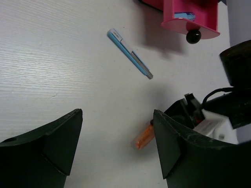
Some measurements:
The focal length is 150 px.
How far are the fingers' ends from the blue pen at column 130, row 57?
8.1 inches

